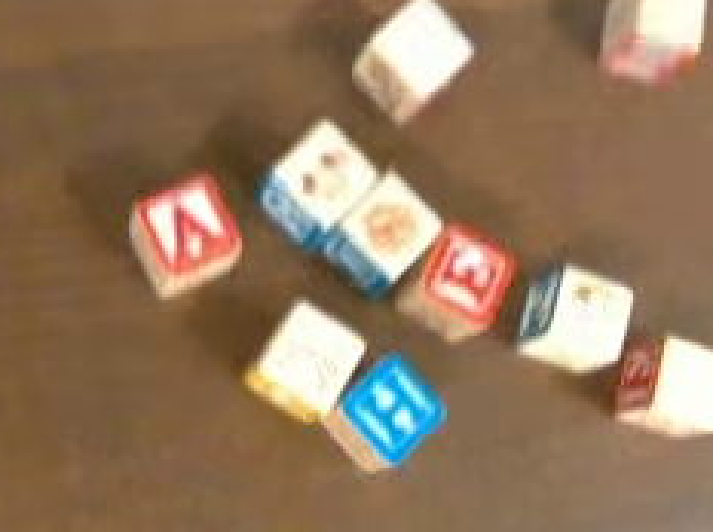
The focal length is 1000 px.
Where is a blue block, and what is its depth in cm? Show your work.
Position in the image: (393, 408)
Edge pixels: (364, 379), (423, 438)
Size in the image = √((423 - 364)² + (438 - 379)²) = 83 px
Real size ≈ 3.0 cm
Depth = focal length · real size / size in the image = 1000 · 3.0 / 83 = 36.1 cm
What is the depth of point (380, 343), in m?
0.399
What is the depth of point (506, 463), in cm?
40.3
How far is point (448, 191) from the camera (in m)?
0.415
